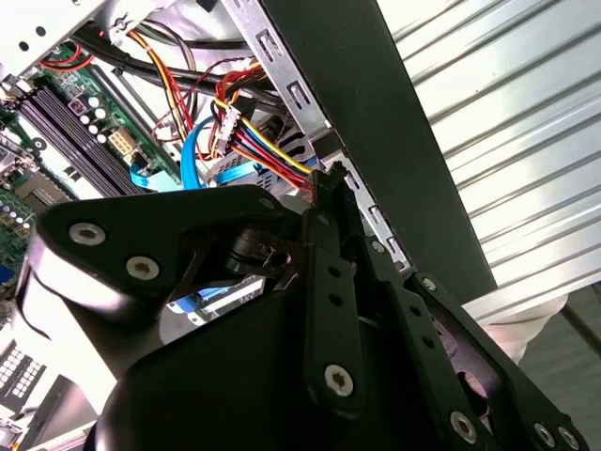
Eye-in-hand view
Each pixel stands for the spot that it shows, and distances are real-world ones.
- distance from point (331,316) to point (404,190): 11 cm
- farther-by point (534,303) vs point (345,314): 38 cm
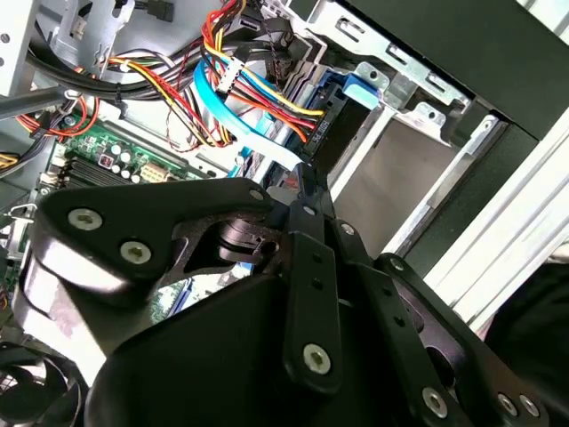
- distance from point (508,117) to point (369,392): 14 cm
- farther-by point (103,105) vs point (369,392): 22 cm
